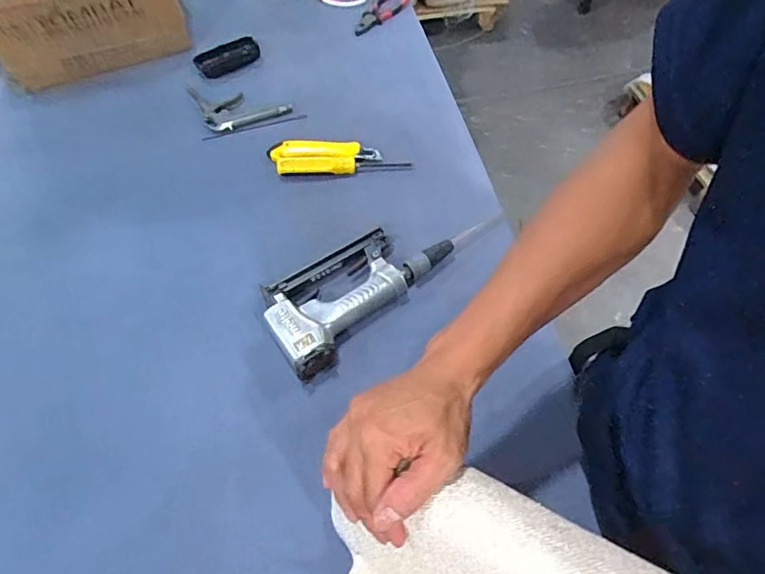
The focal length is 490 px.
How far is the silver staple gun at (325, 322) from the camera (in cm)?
60.6
